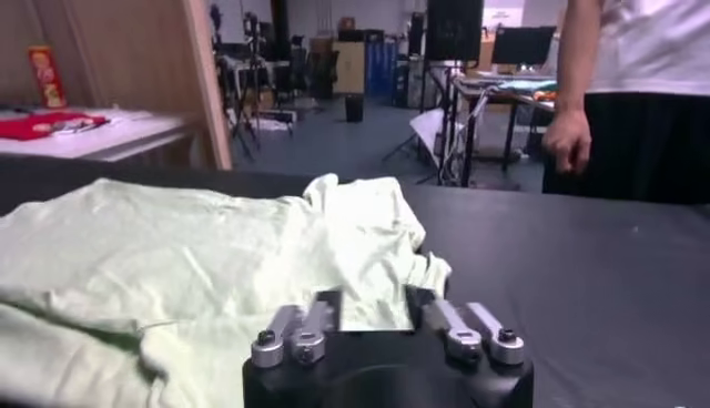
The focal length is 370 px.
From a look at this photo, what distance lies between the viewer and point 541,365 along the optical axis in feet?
0.843

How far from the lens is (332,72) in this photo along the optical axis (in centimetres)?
665.5

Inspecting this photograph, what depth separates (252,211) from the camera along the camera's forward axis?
1.581 feet

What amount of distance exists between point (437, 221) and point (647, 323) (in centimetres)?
22.9

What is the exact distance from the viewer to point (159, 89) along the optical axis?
147.3cm

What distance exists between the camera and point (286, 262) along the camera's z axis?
0.368m

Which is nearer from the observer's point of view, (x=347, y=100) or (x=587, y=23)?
(x=587, y=23)

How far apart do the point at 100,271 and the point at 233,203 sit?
185mm

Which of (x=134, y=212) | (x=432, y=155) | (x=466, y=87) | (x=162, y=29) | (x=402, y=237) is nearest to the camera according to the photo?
(x=402, y=237)

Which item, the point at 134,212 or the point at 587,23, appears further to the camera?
the point at 587,23

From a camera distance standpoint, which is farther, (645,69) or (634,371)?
(645,69)

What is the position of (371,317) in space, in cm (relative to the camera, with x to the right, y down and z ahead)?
(1.1, 8.5, 29.1)

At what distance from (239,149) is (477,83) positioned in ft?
8.203

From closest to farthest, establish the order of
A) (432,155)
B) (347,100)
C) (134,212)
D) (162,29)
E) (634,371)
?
1. (634,371)
2. (134,212)
3. (162,29)
4. (432,155)
5. (347,100)

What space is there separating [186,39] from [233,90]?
332.0cm

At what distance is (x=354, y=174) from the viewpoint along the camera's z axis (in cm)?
309.5

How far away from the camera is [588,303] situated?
1.042 ft

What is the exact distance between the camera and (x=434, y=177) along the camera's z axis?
296.9cm

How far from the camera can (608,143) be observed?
0.708 m

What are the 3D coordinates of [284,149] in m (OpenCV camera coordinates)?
(-0.766, -0.643, 3.836)

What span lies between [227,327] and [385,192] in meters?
0.321

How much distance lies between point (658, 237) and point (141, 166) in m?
0.797

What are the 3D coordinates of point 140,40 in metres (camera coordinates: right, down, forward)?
(-0.835, -0.653, 1.390)
